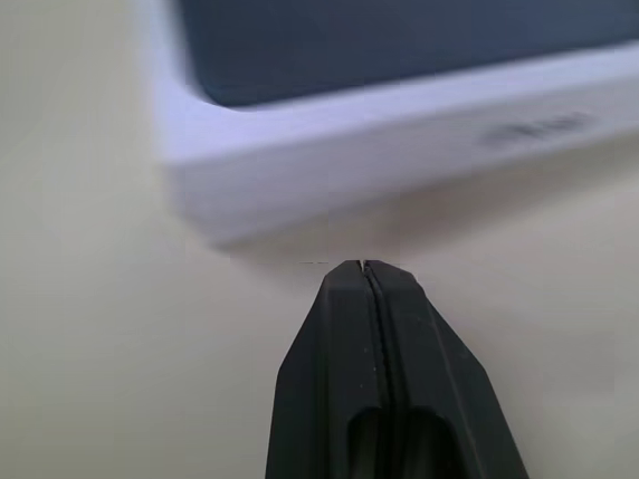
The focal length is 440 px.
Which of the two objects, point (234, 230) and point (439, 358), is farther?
point (234, 230)

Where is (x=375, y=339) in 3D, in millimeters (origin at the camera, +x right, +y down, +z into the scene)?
(9, 16, 68)

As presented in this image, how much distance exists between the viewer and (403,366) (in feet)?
0.202

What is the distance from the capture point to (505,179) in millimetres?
124

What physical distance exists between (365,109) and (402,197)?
32 millimetres

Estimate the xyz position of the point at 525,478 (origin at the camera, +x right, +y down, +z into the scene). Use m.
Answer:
(0.025, 0.030, 0.053)

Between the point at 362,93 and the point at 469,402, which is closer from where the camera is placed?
the point at 469,402

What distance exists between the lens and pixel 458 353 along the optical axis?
67 millimetres

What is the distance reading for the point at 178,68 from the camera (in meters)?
0.092

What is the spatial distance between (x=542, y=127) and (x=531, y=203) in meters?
0.021

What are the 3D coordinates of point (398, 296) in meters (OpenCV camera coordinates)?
(0.013, 0.009, 0.073)

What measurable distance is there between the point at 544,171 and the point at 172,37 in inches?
4.09

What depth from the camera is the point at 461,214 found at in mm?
121

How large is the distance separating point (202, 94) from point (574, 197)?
0.103 meters

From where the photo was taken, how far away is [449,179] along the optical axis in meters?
0.120

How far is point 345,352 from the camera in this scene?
64 millimetres

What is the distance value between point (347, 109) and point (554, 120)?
2.42 inches

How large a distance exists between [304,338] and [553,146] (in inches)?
3.81

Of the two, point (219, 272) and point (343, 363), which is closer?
point (343, 363)

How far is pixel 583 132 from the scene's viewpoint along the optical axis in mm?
126

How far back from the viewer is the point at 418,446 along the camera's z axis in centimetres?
5.9
